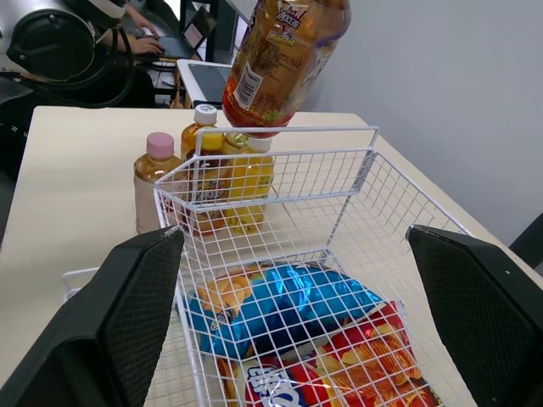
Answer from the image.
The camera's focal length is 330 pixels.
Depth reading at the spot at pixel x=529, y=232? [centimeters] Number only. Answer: 66.3
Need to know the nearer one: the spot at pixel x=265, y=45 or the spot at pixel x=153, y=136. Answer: spot at pixel x=265, y=45
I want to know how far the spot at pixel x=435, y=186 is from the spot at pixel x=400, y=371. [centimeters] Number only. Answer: 55.5
